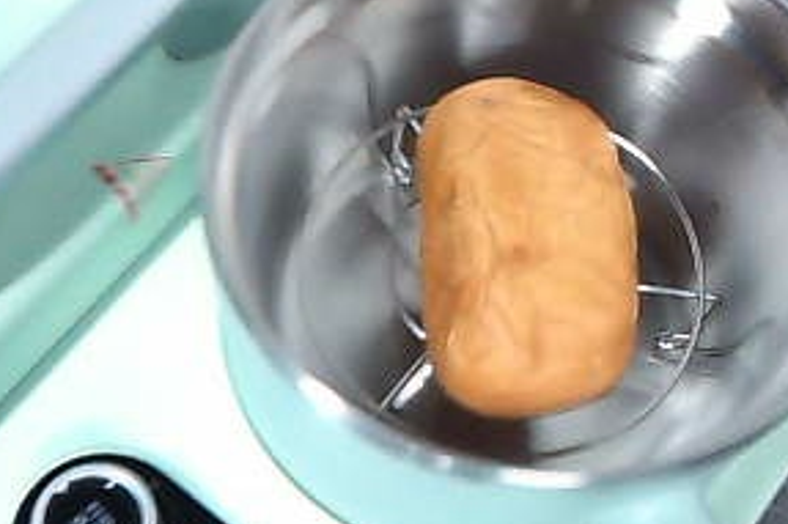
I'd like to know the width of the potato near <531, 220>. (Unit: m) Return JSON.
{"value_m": 0.049}
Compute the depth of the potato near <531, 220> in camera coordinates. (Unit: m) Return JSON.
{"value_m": 0.286}
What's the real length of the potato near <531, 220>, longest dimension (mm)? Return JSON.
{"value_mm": 85}
